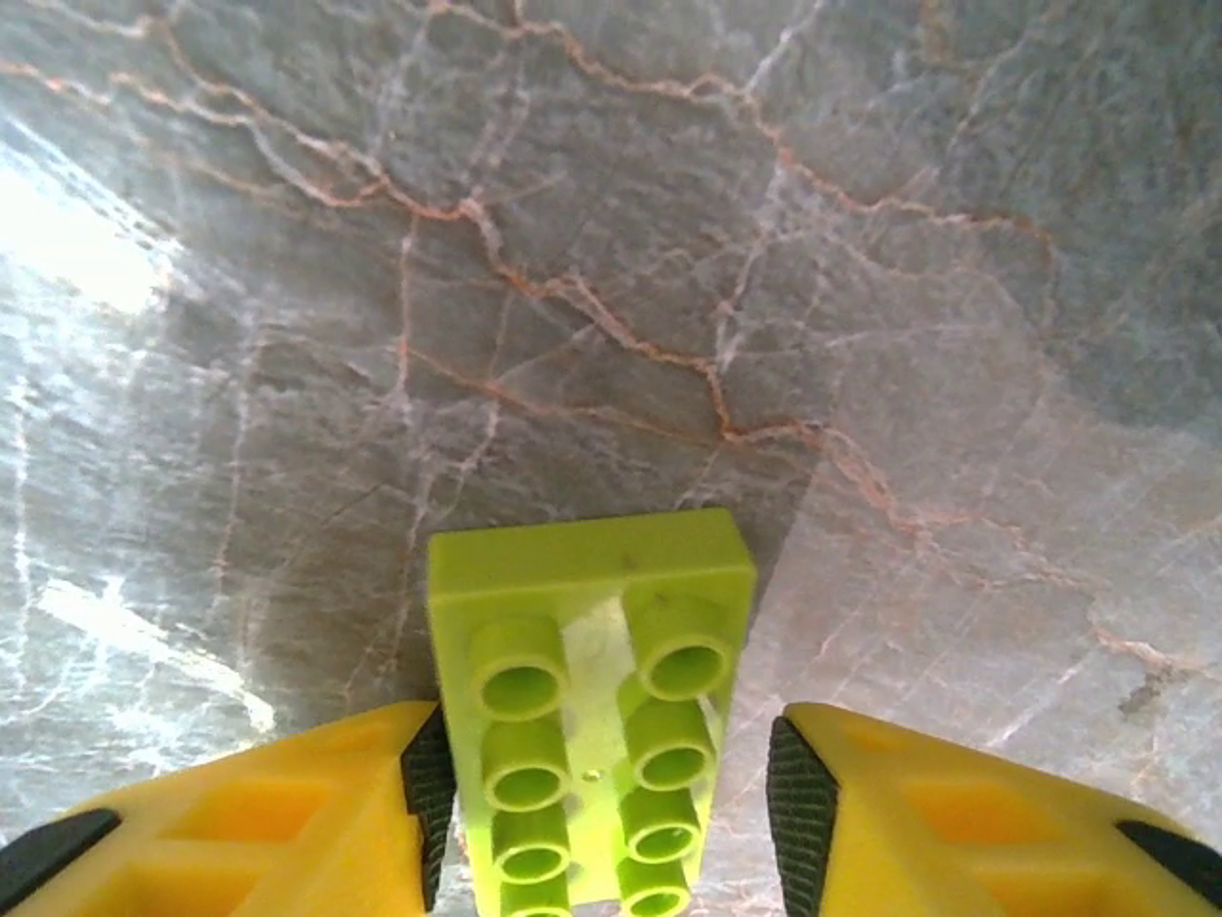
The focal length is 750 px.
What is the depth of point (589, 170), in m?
0.058
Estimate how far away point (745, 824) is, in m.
0.120
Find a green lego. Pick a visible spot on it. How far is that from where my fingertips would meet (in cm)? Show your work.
Where the fingertips would meet: pixel (611, 738), depth ≈ 9.4 cm
Green lego: pixel (587, 639), depth ≈ 7.5 cm
Ahead = object depth − fingertip depth = 7.5 − 9.4 = -1.9 cm
Right of the fingertips ≈ -0.3 cm
Down from the fingertips ≈ -1.7 cm
Straight-line distance = √(ahead² + right² + down²) = √((-1.9)² + (-0.3)² + (-1.7)²) = 2.6 cm
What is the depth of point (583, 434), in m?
0.072
